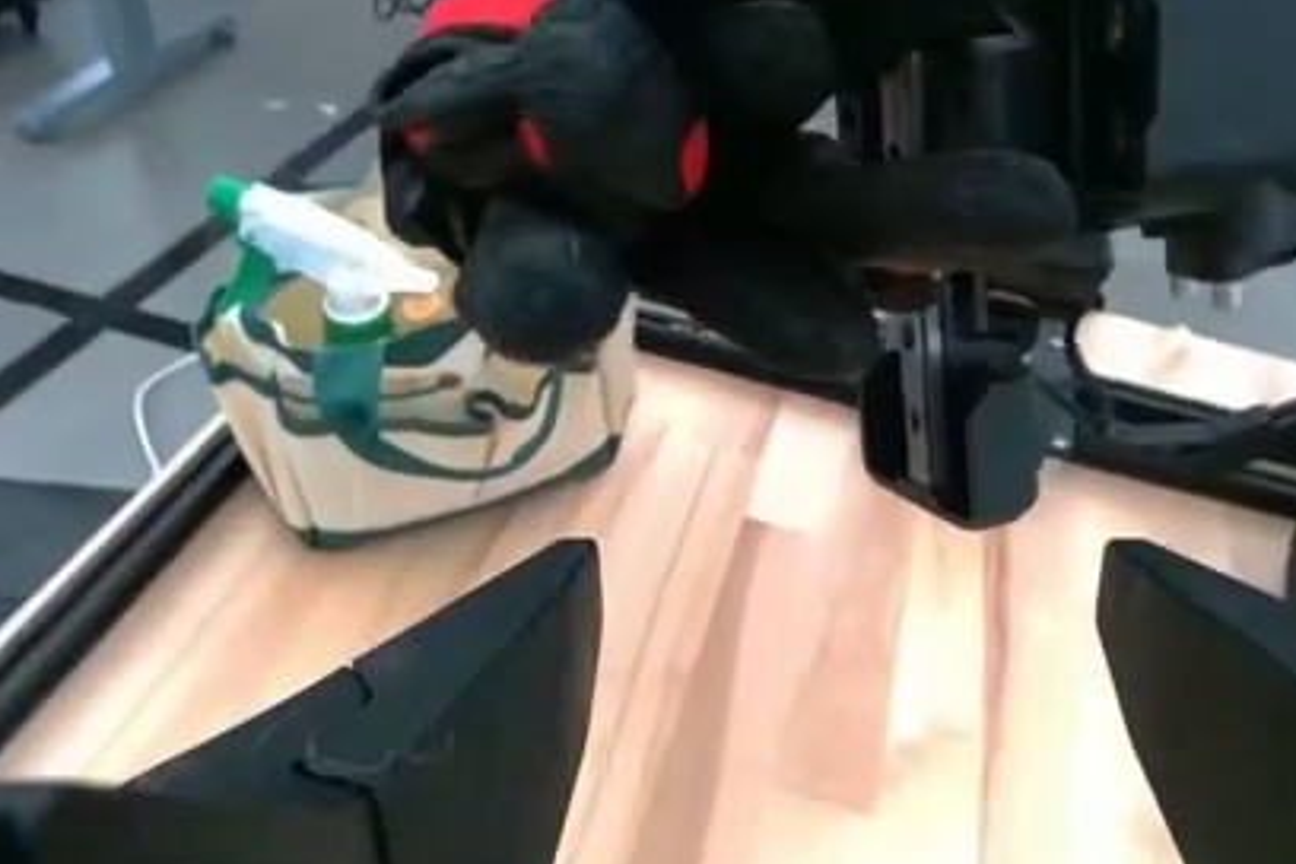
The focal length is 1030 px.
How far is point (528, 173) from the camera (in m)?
0.168
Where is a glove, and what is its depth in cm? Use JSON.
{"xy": [608, 169], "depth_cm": 15.9}
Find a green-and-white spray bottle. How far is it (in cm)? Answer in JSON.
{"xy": [319, 246], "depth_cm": 42.2}
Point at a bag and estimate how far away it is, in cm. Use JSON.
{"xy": [411, 427], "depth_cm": 43.2}
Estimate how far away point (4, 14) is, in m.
2.629
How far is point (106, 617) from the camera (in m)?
0.447
